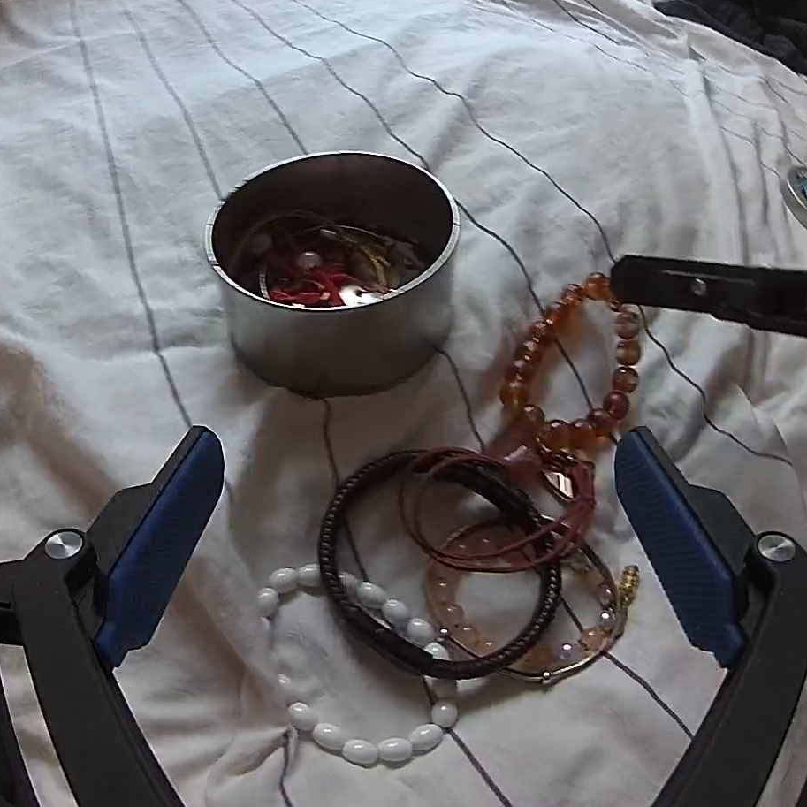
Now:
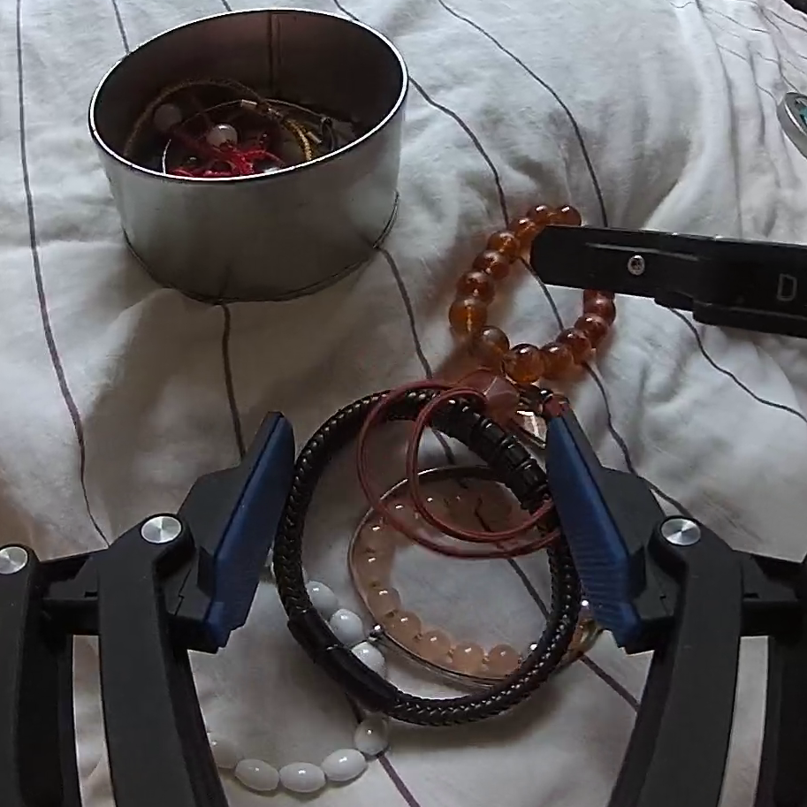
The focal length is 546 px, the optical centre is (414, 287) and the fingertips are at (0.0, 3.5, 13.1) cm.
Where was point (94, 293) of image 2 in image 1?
[218, 391]
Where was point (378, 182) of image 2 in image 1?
[439, 298]
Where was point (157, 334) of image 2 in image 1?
[275, 424]
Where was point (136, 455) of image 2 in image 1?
[263, 515]
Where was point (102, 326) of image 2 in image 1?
[232, 418]
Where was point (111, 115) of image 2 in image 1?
[221, 247]
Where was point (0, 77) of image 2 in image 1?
[101, 198]
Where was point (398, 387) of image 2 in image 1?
[433, 450]
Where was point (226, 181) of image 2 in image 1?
[326, 311]
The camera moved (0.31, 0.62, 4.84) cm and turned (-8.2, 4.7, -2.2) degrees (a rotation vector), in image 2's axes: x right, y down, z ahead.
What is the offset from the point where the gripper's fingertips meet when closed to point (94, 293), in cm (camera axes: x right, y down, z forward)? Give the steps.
Match in image 1: (218, 391)
Lens distortion: too large to triangulate
Depth by eye ≈ 13.3 cm
Right of the camera ≈ -8.9 cm
Down from the camera ≈ 0.2 cm
From the fingertips = (right, down, depth) - fingertips = (-8.9, 0.2, 13.3) - (0.0, 3.5, 13.1) = (-8.9, -3.3, 0.2) cm
Would the fingertips close on that exact spot? no
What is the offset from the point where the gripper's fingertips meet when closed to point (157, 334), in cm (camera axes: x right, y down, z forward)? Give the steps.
Match in image 1: (275, 424)
Lens distortion: too large to triangulate
Depth by eye ≈ 13.0 cm
Right of the camera ≈ -6.6 cm
Down from the camera ≈ 1.2 cm
From the fingertips = (right, down, depth) - fingertips = (-6.6, 1.2, 13.0) - (0.0, 3.5, 13.1) = (-6.6, -2.3, -0.1) cm
Would the fingertips close on that exact spot? no
